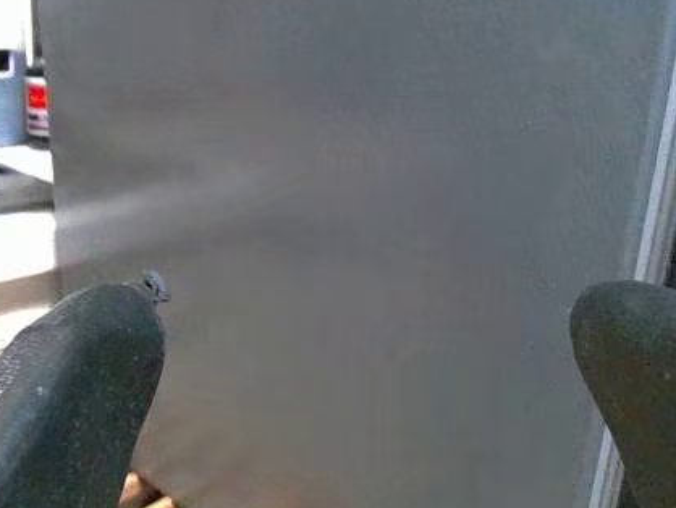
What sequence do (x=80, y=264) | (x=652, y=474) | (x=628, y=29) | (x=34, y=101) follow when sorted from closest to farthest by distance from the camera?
(x=652, y=474)
(x=628, y=29)
(x=80, y=264)
(x=34, y=101)

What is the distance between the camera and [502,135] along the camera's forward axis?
25.4 centimetres

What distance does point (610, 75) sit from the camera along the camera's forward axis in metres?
0.23

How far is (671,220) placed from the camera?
0.22 meters

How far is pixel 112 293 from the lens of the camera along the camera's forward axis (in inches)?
3.50

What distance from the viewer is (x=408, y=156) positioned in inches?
11.18

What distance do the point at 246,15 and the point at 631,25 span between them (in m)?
0.19

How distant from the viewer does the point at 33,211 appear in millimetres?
592

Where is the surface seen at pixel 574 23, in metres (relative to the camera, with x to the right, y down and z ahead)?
(0.083, -0.080, 0.229)

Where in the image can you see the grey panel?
(361, 139)

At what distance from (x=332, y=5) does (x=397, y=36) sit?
3.9 centimetres

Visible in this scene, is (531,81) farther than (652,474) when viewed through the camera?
Yes

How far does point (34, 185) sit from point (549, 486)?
1.808 feet

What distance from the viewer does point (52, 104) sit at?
489 mm

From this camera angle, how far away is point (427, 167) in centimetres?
27.9

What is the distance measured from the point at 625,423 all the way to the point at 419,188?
0.20 m

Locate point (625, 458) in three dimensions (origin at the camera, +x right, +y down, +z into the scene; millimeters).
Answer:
(39, 28, 90)

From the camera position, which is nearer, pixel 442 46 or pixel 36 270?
pixel 442 46
